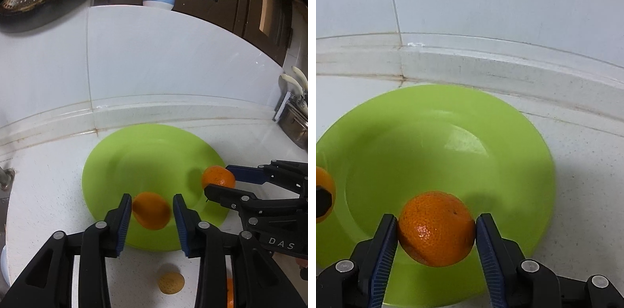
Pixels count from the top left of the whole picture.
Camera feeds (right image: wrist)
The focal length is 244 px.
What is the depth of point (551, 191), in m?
0.168
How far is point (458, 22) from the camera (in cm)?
24.5
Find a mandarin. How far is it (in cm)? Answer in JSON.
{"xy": [437, 228], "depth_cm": 10.7}
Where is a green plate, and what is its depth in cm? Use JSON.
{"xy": [512, 135], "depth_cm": 21.2}
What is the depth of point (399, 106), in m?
0.254
